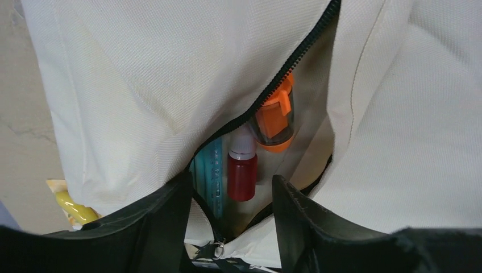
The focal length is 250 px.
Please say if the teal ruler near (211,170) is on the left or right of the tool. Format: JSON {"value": "left"}
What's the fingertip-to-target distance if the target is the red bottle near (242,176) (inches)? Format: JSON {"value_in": 0.6}
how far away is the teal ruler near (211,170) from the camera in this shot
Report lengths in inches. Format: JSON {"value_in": 6.6}
